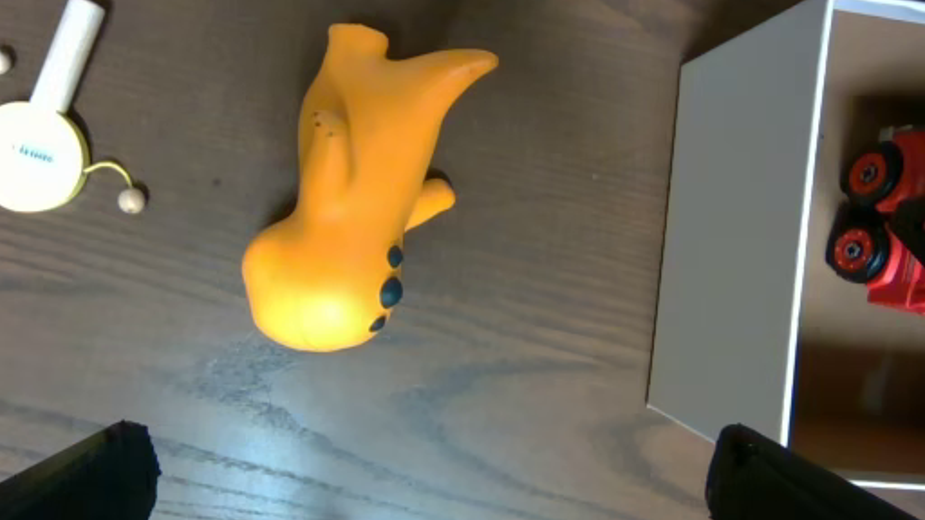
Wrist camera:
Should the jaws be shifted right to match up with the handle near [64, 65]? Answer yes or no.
No.

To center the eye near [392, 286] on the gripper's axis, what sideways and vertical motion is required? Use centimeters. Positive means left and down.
(+1.2, +4.9)

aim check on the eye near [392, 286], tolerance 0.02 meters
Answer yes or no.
No.

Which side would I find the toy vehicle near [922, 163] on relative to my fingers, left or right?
right

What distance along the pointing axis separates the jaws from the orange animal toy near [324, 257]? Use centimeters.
13.7

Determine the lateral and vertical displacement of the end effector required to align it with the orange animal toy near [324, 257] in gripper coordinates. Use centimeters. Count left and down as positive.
(+3.9, +3.4)

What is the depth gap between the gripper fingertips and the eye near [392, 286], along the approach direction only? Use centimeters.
14.0

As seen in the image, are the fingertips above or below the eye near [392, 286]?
Below.

